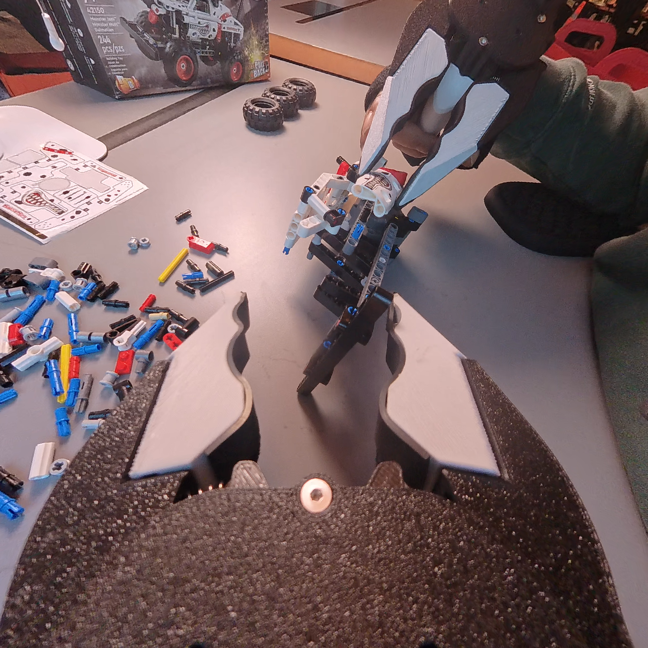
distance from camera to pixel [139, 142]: 13 inches.
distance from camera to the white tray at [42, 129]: 12 inches.
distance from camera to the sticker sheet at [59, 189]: 10 inches.
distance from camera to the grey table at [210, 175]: 12 inches.
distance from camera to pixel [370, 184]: 7 inches.
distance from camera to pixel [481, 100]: 7 inches.
